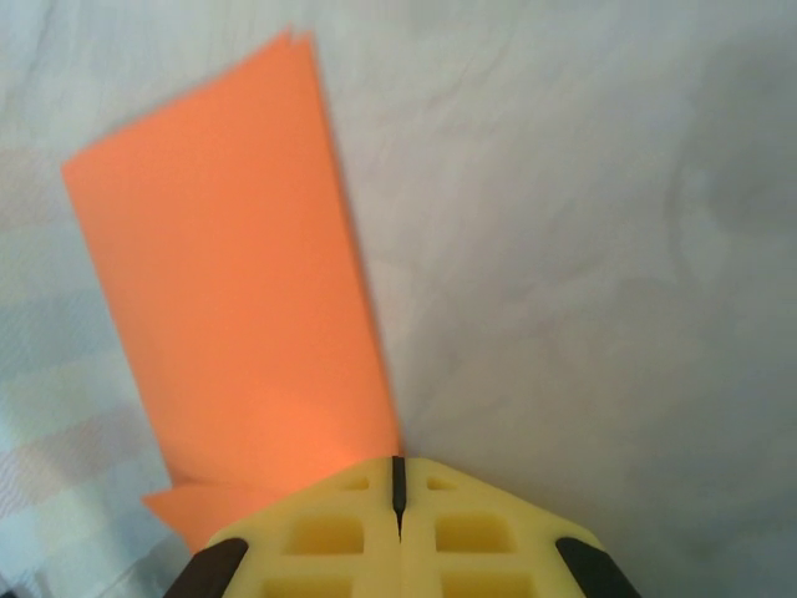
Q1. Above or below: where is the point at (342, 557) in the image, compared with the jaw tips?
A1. Below

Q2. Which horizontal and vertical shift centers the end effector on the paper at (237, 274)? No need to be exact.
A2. Left: 4 cm / up: 3 cm

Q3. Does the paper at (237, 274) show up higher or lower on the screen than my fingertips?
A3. Higher

